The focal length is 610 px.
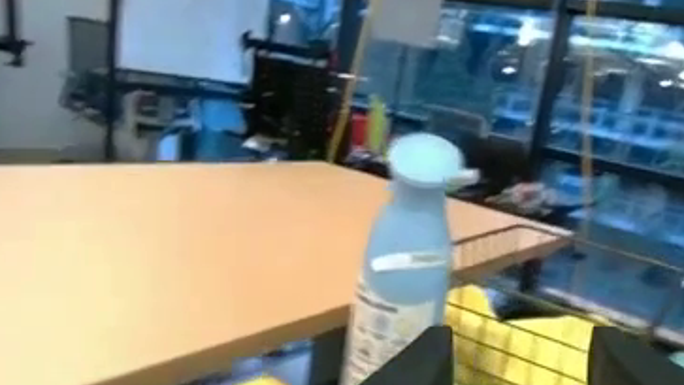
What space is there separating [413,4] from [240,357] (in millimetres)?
3652

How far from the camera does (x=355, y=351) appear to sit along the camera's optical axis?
39.0 cm

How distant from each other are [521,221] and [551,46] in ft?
8.80

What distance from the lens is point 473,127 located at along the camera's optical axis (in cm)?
318.3

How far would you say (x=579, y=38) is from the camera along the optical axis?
359.5 centimetres

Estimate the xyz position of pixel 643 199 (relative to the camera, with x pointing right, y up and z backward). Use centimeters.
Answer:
(176.7, -2.8, -336.2)

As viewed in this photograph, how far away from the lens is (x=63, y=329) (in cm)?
55.4

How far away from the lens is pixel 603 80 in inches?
138.50

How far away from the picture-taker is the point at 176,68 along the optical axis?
4.17 m

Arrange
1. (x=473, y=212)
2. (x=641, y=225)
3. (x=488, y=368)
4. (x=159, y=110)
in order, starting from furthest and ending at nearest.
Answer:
(x=159, y=110), (x=641, y=225), (x=473, y=212), (x=488, y=368)

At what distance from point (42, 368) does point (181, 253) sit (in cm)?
32.1

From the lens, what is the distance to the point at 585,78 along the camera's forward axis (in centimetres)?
358.1

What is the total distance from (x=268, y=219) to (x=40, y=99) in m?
3.72

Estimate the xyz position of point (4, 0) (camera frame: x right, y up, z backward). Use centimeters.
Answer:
(-152.5, 86.8, -319.8)

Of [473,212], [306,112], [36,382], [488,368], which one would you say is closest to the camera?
[36,382]

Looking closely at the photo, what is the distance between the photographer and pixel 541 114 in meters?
3.74

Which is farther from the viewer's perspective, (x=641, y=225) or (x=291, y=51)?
(x=641, y=225)

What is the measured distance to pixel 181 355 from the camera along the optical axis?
53.4 centimetres

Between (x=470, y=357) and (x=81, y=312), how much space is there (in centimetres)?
36.0

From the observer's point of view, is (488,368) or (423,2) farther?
(423,2)

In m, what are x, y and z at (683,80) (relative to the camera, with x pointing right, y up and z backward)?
(1.939, 0.653, -3.269)

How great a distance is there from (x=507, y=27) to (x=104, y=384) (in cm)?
376.8

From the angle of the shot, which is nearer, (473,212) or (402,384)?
(402,384)
